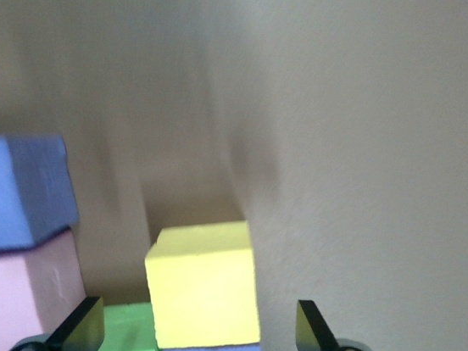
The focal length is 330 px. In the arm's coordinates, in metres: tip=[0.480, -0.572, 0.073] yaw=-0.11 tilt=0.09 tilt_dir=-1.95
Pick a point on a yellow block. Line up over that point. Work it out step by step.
Yellow block: pixel (198, 265)
Spot straight below the gripper: (202, 304)
Gap right in the picture ≈ -0.001 m
Gap up in the picture ≈ 0.022 m
Picture right, in the arm's axes = (cos(yaw), sin(yaw)) = (cos(-0.11), sin(-0.11)) = (0.994, -0.110)
Picture up, in the arm's axes = (-sin(yaw), cos(yaw)) = (0.110, 0.994)
Move = gap right × picture right + gap up × picture up = -0.001 × (0.994, -0.110) + 0.022 × (0.110, 0.994) = (0.001, 0.022) m
Target = tip + move = (0.480, -0.572) + (0.001, 0.022) = (0.481, -0.550) m
Distance to move = √(0.001² + 0.022²) = 0.022 m
Already lined up (within 0.02 m)? 0.022 ≥ 0.02, so no
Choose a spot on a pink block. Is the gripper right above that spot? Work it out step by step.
Pink block: pixel (8, 297)
Spot straight below the gripper: (202, 304)
Gap right in the picture ≈ -0.115 m
Gap up in the picture ≈ -0.002 m
Picture right, in the arm's axes = (cos(yaw), sin(yaw)) = (cos(-0.11), sin(-0.11)) = (0.994, -0.110)
Picture up, in the arm's axes = (-sin(yaw), cos(yaw)) = (0.110, 0.994)
Move = gap right × picture right + gap up × picture up = -0.115 × (0.994, -0.110) + (-0.002) × (0.110, 0.994) = (-0.115, 0.011) m
Target = tip + move = (0.480, -0.572) + (-0.115, 0.011) = (0.365, -0.561) m
Distance to move = √((-0.115)² + 0.011²) = 0.116 m
Lined up (within 0.02 m)? 0.116 ≥ 0.02, so no
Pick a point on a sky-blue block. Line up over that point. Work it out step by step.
Sky-blue block: pixel (10, 191)
Spot straight below the gripper: (202, 304)
Gap right in the picture ≈ -0.105 m
Gap up in the picture ≈ 0.062 m
Picture right, in the arm's axes = (cos(yaw), sin(yaw)) = (cos(-0.11), sin(-0.11)) = (0.994, -0.110)
Picture up, in the arm's axes = (-sin(yaw), cos(yaw)) = (0.110, 0.994)
Move = gap right × picture right + gap up × picture up = -0.105 × (0.994, -0.110) + 0.062 × (0.110, 0.994) = (-0.098, 0.073) m
Target = tip + move = (0.480, -0.572) + (-0.098, 0.073) = (0.382, -0.499) m
Distance to move = √((-0.098)² + 0.073²) = 0.122 m
Already lined up (within 0.02 m)? 0.122 ≥ 0.02, so no
